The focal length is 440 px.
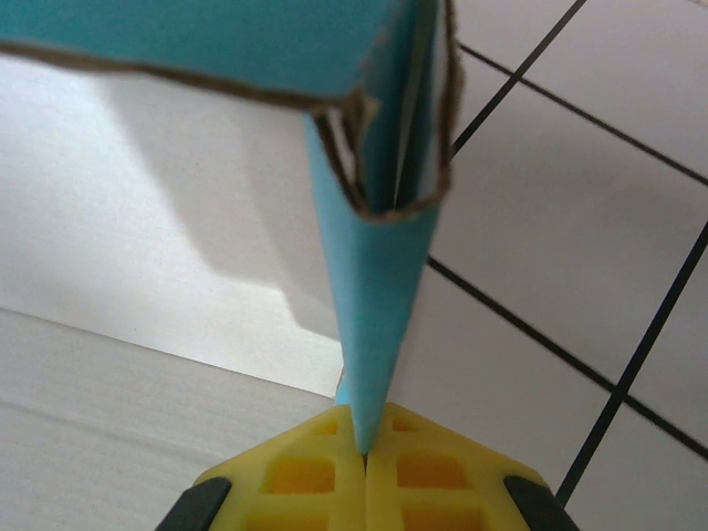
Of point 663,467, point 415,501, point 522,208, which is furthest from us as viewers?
point 522,208

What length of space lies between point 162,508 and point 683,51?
28.7 centimetres

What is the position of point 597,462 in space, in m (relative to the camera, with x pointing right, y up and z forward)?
(0.079, -0.062, 0.140)

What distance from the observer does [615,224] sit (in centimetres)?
17.1

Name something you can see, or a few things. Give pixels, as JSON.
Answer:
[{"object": "box", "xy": [376, 267]}]

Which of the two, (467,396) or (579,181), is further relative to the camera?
(579,181)

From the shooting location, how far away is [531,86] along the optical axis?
19.7cm

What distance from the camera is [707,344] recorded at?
154 millimetres

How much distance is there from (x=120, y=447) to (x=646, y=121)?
0.24 meters

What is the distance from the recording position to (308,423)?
82mm

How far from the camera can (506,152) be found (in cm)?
18.4

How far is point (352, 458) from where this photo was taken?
0.07 metres

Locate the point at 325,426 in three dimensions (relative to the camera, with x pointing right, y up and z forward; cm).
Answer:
(-0.5, -2.9, 8.1)

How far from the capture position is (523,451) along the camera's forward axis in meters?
0.14

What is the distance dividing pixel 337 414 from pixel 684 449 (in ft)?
0.42

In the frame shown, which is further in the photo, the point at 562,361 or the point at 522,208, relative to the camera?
the point at 522,208

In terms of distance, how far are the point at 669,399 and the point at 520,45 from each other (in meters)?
0.16

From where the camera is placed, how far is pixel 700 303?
159mm
